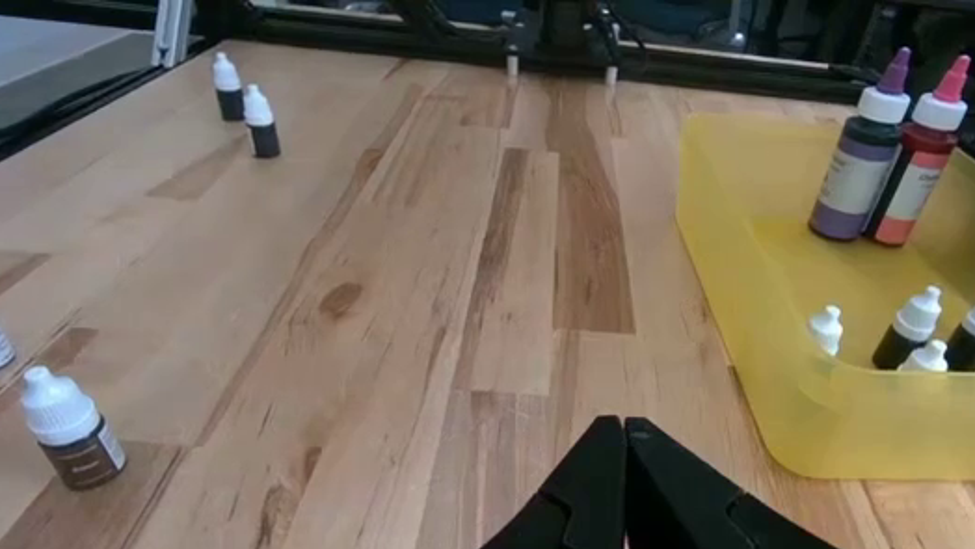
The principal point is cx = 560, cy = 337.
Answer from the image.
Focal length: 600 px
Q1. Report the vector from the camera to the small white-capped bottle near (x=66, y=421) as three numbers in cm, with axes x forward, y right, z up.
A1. 20.2, -16.8, -2.9

